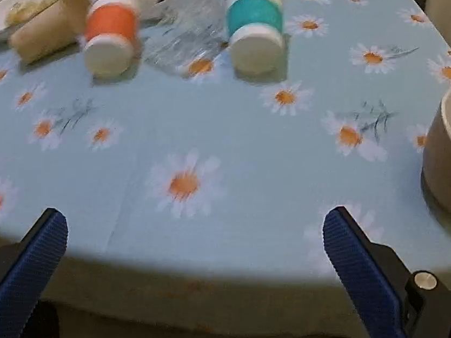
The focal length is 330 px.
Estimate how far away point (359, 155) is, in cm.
25.6
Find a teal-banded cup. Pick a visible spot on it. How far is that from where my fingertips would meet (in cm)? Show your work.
Where the fingertips would meet: at (195, 213), depth ≈ 12.9 cm
Teal-banded cup: at (255, 6), depth ≈ 33.2 cm
Forward = object depth - fingertip depth = 33.2 - 12.9 = 20.3 cm
Right of the fingertips ≈ 6.5 cm
Down from the fingertips ≈ -15.9 cm
Total distance = √(forward² + right² + down²) = √(20.3² + 6.5² + (-15.9)²) = 26.6 cm
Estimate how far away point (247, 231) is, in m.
0.23
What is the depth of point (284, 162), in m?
0.26
